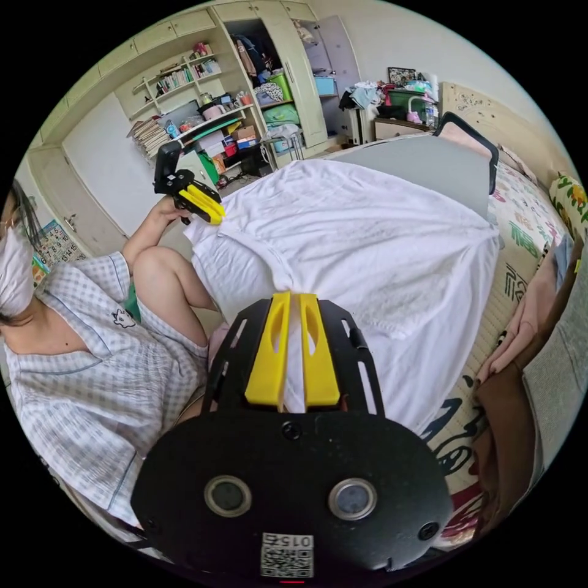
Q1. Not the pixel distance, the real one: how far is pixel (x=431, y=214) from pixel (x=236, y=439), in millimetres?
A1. 359 mm

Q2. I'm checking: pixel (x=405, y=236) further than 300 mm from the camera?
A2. No

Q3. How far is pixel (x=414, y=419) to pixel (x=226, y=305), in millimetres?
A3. 274 mm

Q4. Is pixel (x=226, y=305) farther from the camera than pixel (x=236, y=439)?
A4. Yes

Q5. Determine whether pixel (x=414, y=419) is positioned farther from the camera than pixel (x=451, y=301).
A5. No

